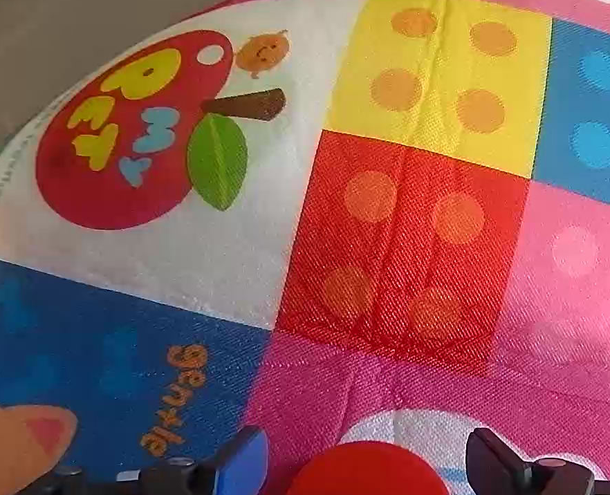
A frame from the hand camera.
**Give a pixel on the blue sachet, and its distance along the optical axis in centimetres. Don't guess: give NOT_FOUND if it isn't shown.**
NOT_FOUND

**What's the straight distance from the spot at (31, 348) over to the spot at (108, 446)?**
Somewhere around 7 cm.

**Depth of the patterned play cloth at pixel (427, 191) from the viewer? Don't guess: give NOT_FOUND if it isn't shown.**
Maybe 23 cm.

